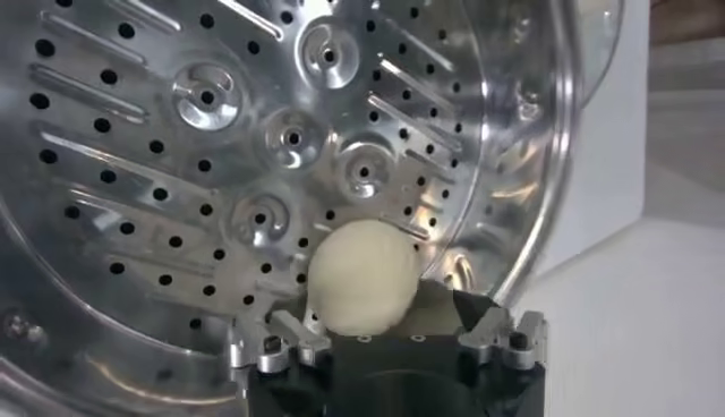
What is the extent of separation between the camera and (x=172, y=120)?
191mm

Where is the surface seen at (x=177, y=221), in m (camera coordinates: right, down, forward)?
(-0.104, 0.003, 0.205)

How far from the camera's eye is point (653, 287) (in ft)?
1.671

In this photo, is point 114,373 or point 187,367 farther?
point 187,367

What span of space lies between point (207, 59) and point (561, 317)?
1.680ft

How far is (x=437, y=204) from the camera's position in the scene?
0.275 m

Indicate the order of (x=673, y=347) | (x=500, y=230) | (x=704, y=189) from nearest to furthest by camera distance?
(x=500, y=230)
(x=673, y=347)
(x=704, y=189)

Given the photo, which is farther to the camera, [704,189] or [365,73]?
[704,189]

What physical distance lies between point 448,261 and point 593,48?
41.7cm

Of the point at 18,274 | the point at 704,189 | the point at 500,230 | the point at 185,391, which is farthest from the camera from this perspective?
the point at 704,189

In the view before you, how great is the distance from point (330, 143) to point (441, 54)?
3.82 inches

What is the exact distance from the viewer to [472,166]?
0.905ft

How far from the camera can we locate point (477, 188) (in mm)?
277

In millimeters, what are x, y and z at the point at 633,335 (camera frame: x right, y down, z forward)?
(328, 147, 450)

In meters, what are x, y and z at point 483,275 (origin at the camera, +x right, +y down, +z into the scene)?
(0.082, 0.042, 0.261)

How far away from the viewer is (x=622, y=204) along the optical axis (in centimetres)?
60.3

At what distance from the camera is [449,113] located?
0.261m

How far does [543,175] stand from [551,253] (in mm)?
377

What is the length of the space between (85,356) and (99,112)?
117 millimetres

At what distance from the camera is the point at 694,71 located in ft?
3.512

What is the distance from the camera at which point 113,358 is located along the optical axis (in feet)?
0.619
